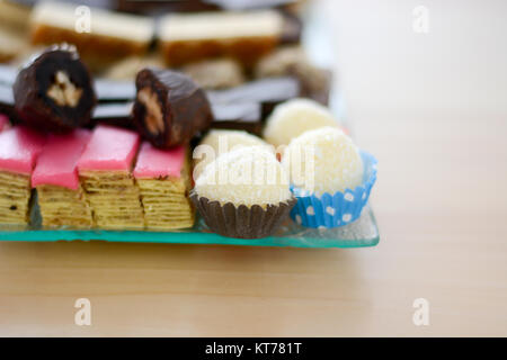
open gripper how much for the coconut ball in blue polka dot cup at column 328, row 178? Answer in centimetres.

3.7 cm

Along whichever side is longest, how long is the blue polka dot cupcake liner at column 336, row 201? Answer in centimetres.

3.3 cm

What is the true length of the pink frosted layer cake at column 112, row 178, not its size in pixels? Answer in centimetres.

3.8 cm

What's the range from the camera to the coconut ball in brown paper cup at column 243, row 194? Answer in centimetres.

28.4 cm

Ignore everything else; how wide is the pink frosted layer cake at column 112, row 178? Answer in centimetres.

1.9 cm

